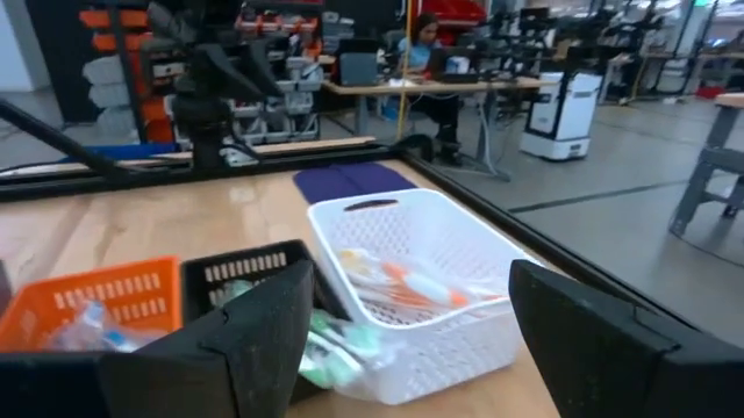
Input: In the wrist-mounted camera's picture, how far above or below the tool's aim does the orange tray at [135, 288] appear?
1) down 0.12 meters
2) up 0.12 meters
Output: 1) down 0.12 meters
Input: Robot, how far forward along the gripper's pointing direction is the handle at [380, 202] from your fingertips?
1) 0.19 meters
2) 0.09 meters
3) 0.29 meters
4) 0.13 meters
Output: 3) 0.29 meters
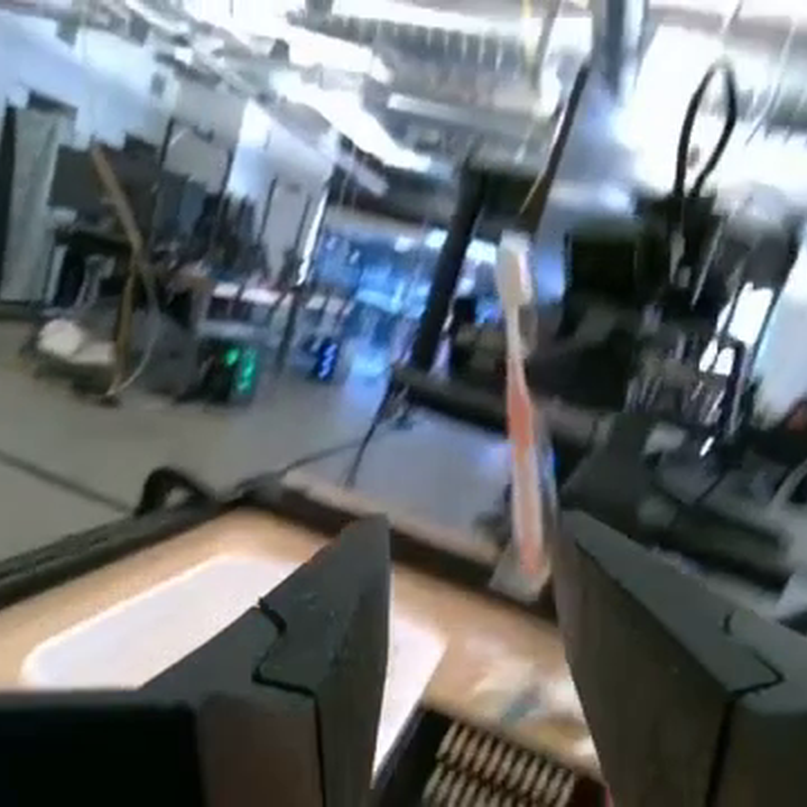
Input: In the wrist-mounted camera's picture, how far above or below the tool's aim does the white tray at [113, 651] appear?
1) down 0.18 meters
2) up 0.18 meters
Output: 1) down 0.18 meters
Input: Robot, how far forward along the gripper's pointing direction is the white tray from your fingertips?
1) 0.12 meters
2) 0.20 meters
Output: 2) 0.20 meters
